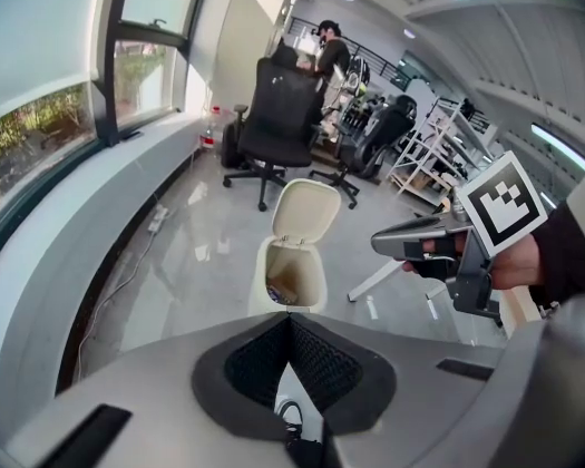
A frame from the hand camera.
### Please report the distance between the lens and pixel [396, 139]. Tell me briefly.
Roughly 1241 mm from the viewpoint.

### Does the bin sit beyond the 2000 mm mark from the camera? Answer yes or no.
no

